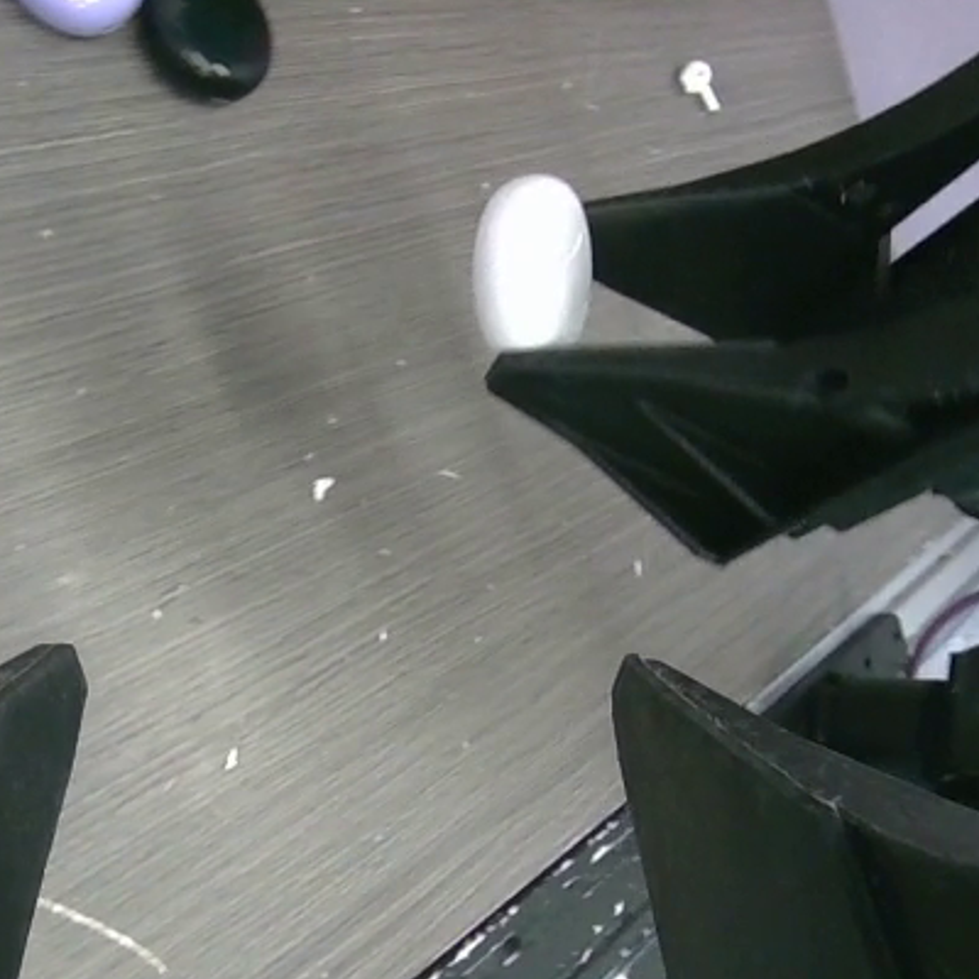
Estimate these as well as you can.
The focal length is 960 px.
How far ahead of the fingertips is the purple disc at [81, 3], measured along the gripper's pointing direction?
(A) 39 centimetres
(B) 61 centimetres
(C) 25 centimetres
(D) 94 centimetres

C

